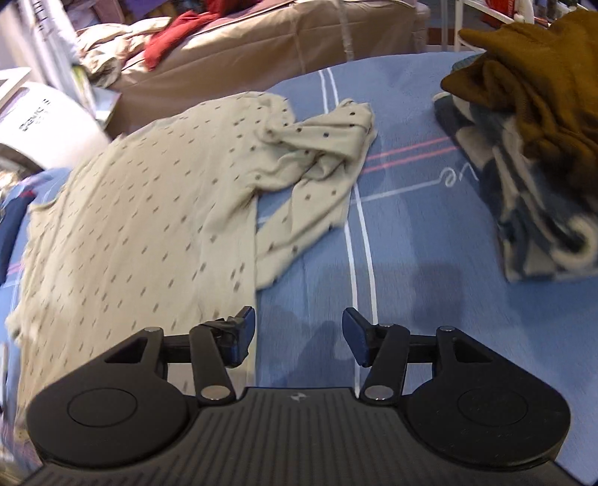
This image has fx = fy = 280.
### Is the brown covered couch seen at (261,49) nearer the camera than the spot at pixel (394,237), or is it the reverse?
The spot at pixel (394,237).

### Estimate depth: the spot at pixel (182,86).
Approximately 34.3 inches.

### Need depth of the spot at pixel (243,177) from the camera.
Approximately 9.7 inches.

